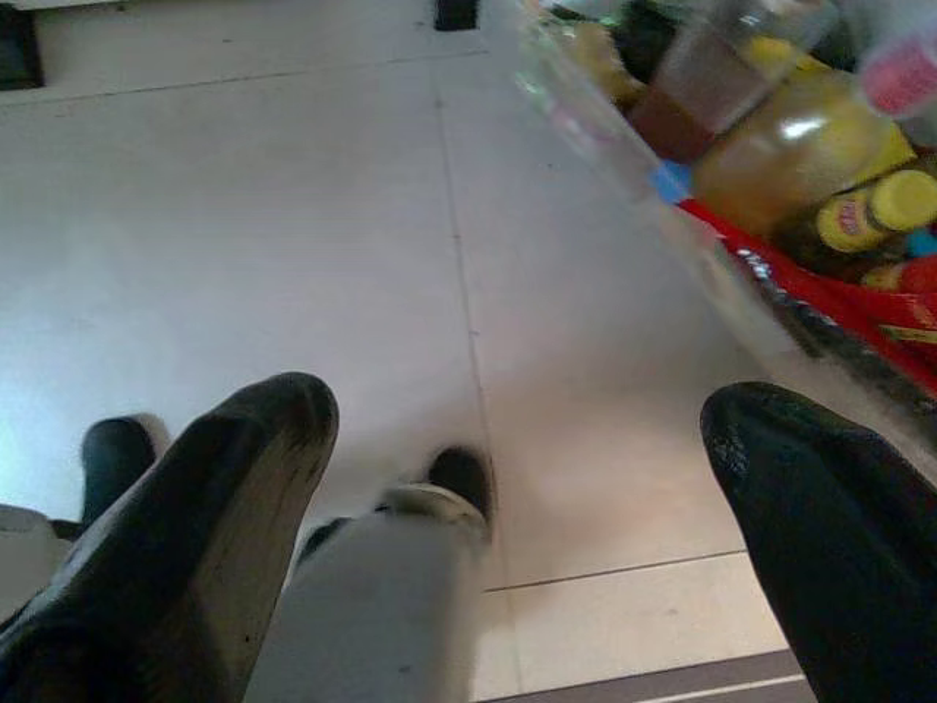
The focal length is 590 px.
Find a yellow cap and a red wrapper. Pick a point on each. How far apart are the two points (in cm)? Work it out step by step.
Yellow cap: pixel (905, 201), depth ≈ 28.0 cm
Red wrapper: pixel (835, 300), depth ≈ 29.4 cm
Gap in the image plane ≈ 5.3 cm
Depth gap = 29.4 − 28.0 = 1.4 cm
Total distance = √(gap in the image plane² + depth gap²) = √(5.3² + 1.4²) = 5.5 cm
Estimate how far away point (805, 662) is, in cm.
7.6
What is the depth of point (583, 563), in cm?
61.0
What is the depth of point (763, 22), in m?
0.288
